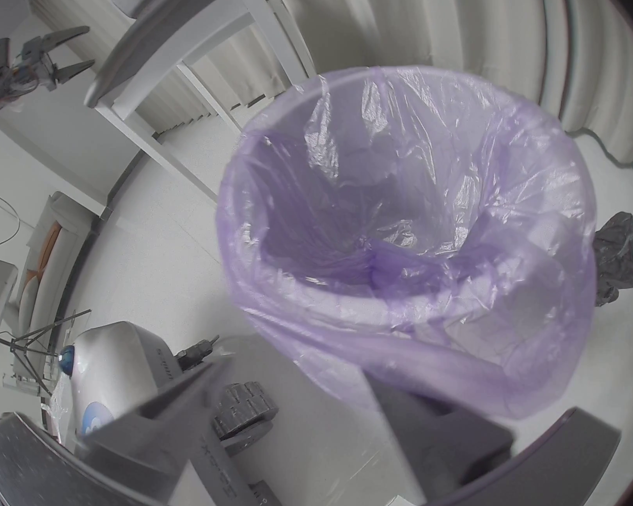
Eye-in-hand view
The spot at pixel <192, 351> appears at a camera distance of 25.8 centimeters.
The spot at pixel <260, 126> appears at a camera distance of 15.7 centimeters.
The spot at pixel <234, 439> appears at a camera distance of 16.6 centimeters.
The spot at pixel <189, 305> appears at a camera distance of 43.6 centimeters.
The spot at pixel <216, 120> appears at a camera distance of 103.6 centimeters.
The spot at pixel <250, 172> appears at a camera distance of 13.9 centimeters.
